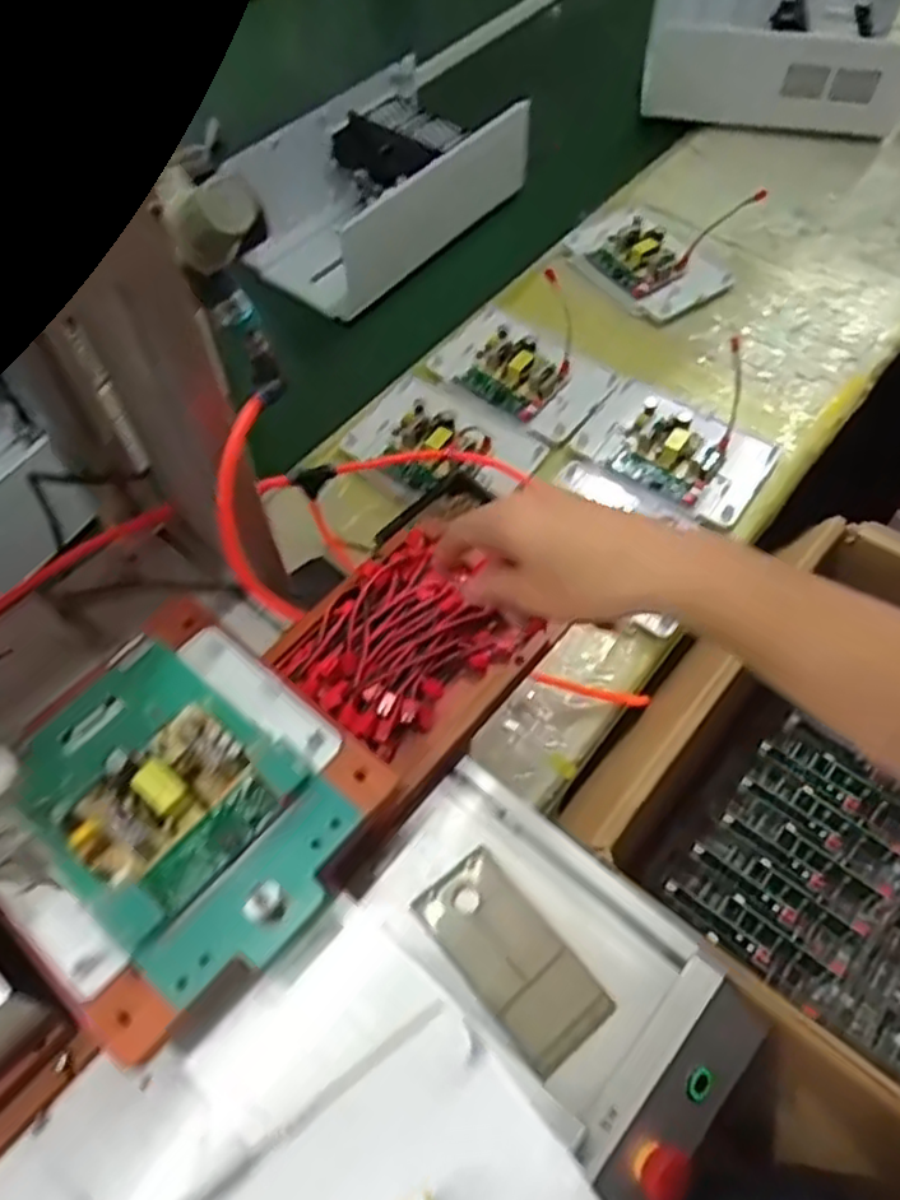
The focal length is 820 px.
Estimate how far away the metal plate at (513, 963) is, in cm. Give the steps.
Edges: (441, 878), (581, 1045)
Physical size ≈ 12.8 cm
Size in pixels = sqrt((581 - 441)^2 + (1045 - 878)^2) = 218 px
Depth = focal length * physical size / size in pixels = 820 * 12.8 / 218 = 48.1 cm
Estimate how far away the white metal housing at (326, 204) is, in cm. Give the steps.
Edges: (280, 290), (525, 99)
Physical size ≈ 39.8 cm
Size in pixels = sqrt((525 - 280)^2 + (290 - 99)^2) = 311 px
Depth = focal length * physical size / size in pixels = 820 * 39.8 / 311 = 104.9 cm
